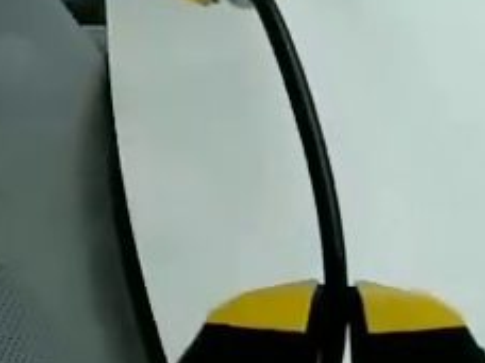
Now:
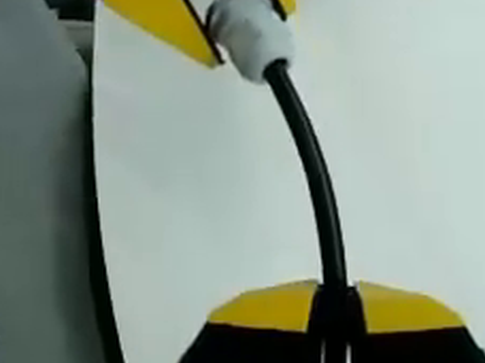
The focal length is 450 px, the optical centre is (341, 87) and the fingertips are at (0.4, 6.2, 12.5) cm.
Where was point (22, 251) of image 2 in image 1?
[53, 251]
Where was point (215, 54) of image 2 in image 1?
out of view
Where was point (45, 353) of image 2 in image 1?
[83, 355]
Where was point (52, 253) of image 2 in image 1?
[84, 254]
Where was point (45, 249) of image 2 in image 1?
[77, 250]
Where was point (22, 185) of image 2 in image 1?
[48, 182]
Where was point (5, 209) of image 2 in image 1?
[32, 207]
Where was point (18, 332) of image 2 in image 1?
[52, 334]
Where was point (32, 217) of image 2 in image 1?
[62, 219]
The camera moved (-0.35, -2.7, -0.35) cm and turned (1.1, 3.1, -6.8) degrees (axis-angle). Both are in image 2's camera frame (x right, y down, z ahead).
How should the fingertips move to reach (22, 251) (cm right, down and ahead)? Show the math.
Match in image 1: (53, 251)
Lens distortion: too large to triangulate
Depth by eye ≈ 22.7 cm
Right of the camera ≈ -21.1 cm
Down from the camera ≈ 10.9 cm
Offset = (right, down, depth) - fingertips = (-21.1, 10.9, 22.7) - (0.4, 6.2, 12.5) = (-21.5, 4.7, 10.2) cm
Between the fingers? no
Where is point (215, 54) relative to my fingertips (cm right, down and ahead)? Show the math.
Match in image 1: out of view, so can't triangulate
Depth by eye ≈ 13.4 cm
Right of the camera = (x - centre x) · depth / focal length = (215 - 341) · 13.4 / 450 = -3.8 cm
Down from the camera = (y - centre y) · depth / focal length = (54 - 87) · 13.4 / 450 = -1.0 cm
Offset = (right, down, depth) - fingertips = (-3.8, -1.0, 13.4) - (0.4, 6.2, 12.5) = (-4.2, -7.2, 0.9) cm
Between the fingers? no
